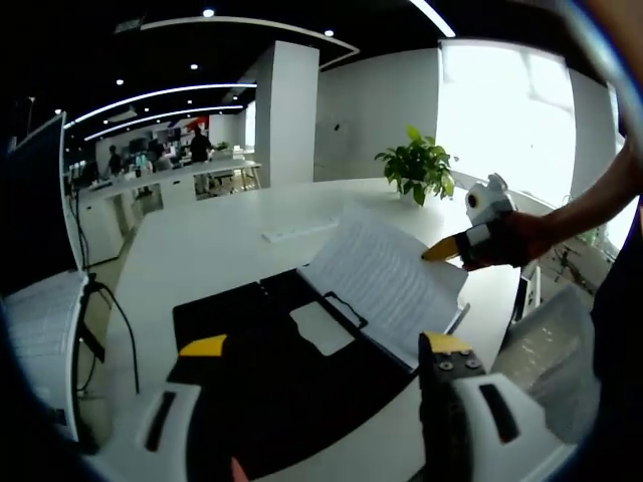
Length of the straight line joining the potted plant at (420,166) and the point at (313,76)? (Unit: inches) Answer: 105.4 inches
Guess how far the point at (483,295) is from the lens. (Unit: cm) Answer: 36.5 centimetres
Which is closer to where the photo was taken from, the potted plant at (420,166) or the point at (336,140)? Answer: the potted plant at (420,166)
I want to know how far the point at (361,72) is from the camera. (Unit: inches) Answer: 103.0 inches
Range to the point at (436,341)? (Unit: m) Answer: 0.088 metres
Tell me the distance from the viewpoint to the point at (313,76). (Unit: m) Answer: 2.413 metres
